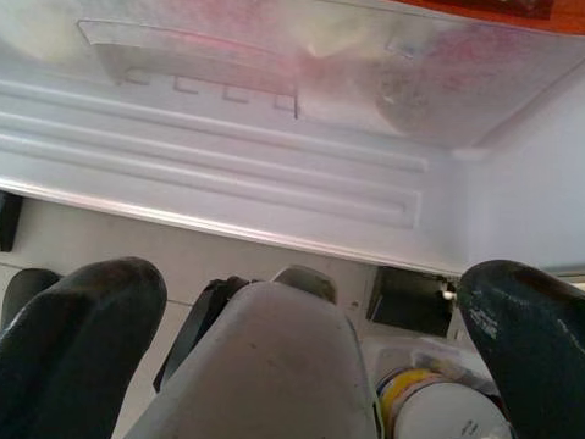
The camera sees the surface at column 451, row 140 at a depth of 0.466 meters.
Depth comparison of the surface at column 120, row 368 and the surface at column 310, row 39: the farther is the surface at column 310, row 39.
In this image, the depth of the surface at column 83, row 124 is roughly 0.487 meters.
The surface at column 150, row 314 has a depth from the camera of 0.100 meters.
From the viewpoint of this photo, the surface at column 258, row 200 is 0.483 meters away.
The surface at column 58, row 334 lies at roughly 0.066 meters from the camera.
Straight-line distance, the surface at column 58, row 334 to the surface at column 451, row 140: 0.447 meters.
